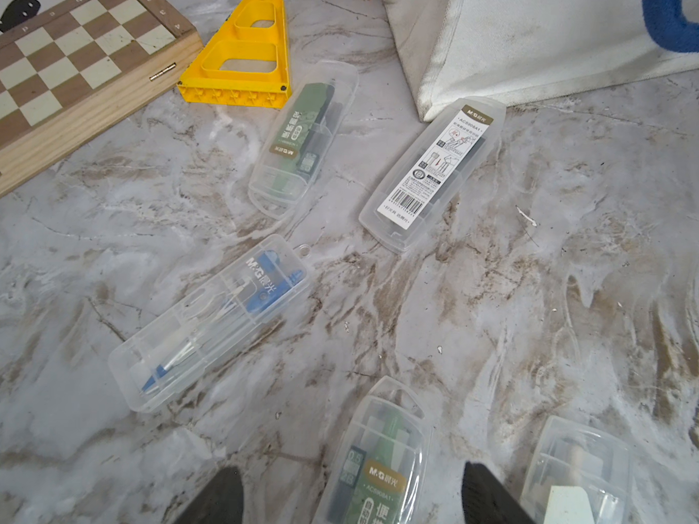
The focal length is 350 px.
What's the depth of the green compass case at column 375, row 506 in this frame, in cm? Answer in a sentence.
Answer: From where the picture was taken, the green compass case at column 375, row 506 is about 16.5 centimetres away.
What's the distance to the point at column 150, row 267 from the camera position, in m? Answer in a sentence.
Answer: From the viewpoint of this photo, the point at column 150, row 267 is 0.245 metres away.
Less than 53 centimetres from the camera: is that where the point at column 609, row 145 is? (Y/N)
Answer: Y
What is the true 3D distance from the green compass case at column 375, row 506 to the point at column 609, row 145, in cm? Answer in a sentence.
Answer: Taking depth into account, the green compass case at column 375, row 506 and the point at column 609, row 145 are 28.2 centimetres apart.
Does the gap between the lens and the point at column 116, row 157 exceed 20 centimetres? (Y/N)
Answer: Y
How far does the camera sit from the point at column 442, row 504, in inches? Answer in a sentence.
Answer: The depth of the point at column 442, row 504 is 6.8 inches.
